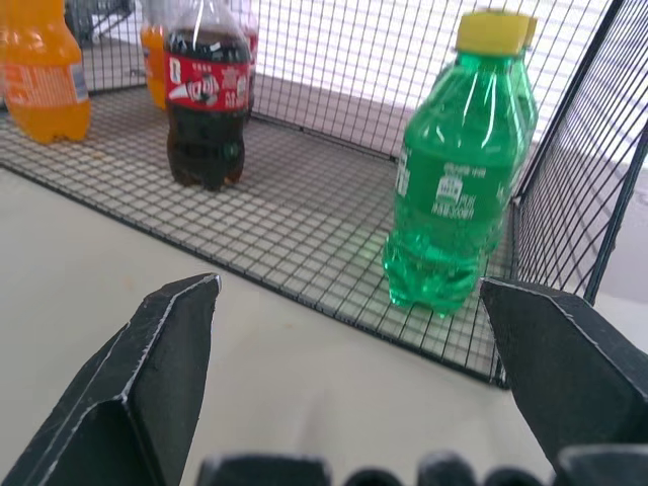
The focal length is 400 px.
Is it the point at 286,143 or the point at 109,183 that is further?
the point at 286,143

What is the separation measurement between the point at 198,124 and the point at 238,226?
7.9cm

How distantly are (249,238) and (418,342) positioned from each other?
0.129 metres

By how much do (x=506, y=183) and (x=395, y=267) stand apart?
74 millimetres

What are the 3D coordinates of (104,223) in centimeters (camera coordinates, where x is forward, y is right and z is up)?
(26.7, -14.2, 1.4)

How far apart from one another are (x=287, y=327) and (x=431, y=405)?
0.268ft

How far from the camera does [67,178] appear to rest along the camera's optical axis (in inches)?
11.87

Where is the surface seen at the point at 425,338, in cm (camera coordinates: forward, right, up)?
(22.5, 5.9, -5.3)

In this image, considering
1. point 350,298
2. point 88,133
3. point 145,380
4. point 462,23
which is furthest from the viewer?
point 88,133

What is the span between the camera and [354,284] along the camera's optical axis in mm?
252

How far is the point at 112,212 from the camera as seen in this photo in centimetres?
27.6

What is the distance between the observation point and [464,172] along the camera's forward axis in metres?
0.190

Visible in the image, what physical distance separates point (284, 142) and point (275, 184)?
10.1 cm

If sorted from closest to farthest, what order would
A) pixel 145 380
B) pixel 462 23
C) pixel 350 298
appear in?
pixel 145 380 < pixel 462 23 < pixel 350 298

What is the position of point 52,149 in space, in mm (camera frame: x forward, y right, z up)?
(337, -225, 80)

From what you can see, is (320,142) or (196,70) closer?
(196,70)

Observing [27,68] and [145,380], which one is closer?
[145,380]

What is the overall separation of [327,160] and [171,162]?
0.158 m

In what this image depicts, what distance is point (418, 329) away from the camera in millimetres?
229

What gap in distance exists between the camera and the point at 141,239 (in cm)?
25.9

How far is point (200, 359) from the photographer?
87 millimetres

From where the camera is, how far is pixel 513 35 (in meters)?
0.173

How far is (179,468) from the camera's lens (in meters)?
0.071
